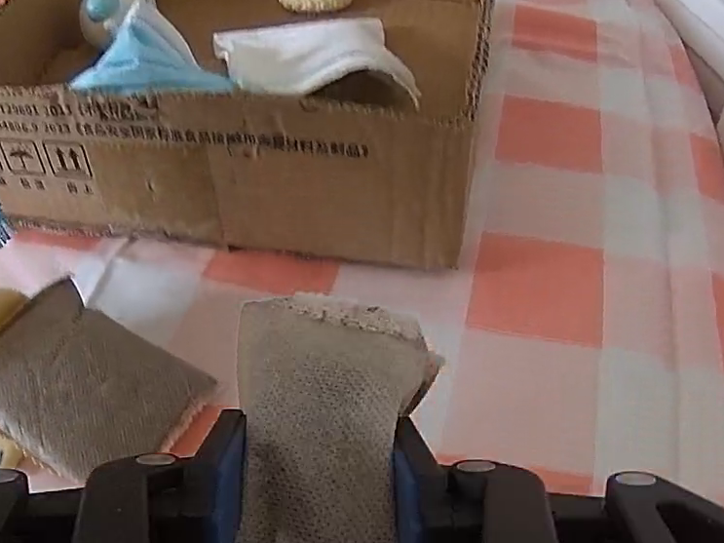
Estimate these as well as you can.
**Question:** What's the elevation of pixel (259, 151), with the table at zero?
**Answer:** Roughly 2.3 inches

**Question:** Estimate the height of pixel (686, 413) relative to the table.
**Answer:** Roughly 0.0 inches

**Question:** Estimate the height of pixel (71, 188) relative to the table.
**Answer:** Roughly 1.1 inches

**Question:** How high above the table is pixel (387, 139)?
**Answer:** Roughly 2.7 inches

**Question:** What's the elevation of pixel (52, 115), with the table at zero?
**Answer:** Roughly 2.7 inches

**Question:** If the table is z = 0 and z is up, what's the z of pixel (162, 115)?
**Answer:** Roughly 2.8 inches

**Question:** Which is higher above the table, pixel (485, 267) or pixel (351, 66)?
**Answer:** Pixel (351, 66)

